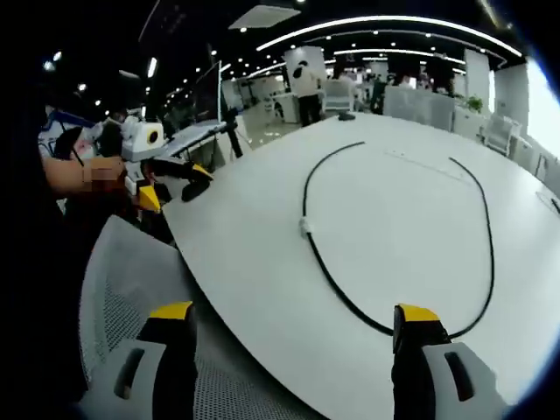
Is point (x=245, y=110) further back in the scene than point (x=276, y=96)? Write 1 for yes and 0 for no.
1

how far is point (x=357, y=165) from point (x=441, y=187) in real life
Estimated: 0.230 meters.

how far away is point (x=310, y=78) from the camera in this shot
2.657 meters.

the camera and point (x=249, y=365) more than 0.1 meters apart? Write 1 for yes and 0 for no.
1

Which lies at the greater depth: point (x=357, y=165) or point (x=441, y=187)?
Point (x=357, y=165) is further away.

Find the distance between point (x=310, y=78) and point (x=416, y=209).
About 3.463 meters, straight-line.

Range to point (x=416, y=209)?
Close to 0.294 meters.

